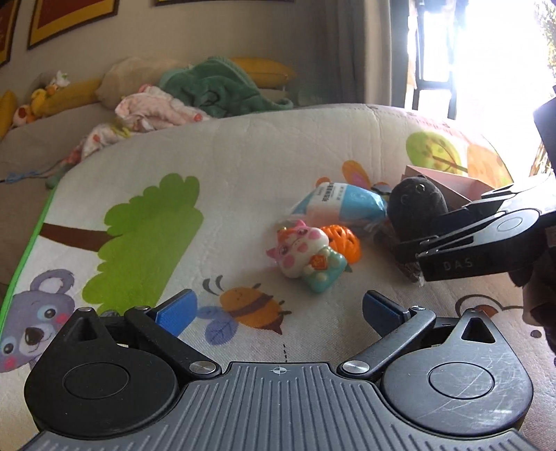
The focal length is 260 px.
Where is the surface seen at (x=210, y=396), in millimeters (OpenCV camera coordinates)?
(-16, 39, 50)

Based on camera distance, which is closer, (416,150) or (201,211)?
(201,211)

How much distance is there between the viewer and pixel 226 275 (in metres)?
0.228

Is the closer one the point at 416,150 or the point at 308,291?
the point at 308,291

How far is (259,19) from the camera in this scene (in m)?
0.949

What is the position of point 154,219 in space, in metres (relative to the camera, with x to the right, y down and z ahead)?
(-0.163, -0.013, 0.314)

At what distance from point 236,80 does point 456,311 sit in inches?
37.83

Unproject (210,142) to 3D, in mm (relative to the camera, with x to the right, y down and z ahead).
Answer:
(-113, -143, 401)

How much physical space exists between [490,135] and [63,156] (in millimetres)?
3188

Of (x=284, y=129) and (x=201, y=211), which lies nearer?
(x=201, y=211)

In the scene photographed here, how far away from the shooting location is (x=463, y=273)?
0.124 meters

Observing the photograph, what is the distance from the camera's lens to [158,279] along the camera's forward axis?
0.215m

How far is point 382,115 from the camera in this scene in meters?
0.481

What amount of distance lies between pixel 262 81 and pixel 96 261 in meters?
0.942

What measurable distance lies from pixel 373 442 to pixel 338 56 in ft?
3.448

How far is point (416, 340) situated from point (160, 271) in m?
0.219

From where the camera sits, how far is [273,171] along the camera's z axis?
40.0 centimetres

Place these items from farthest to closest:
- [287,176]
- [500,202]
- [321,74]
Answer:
[321,74] > [287,176] > [500,202]

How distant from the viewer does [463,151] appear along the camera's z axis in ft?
1.579

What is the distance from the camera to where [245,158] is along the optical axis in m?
0.400

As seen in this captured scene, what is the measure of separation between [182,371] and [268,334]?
11.8cm

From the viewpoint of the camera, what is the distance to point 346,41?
725 mm

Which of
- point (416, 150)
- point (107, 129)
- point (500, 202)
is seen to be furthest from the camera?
point (107, 129)
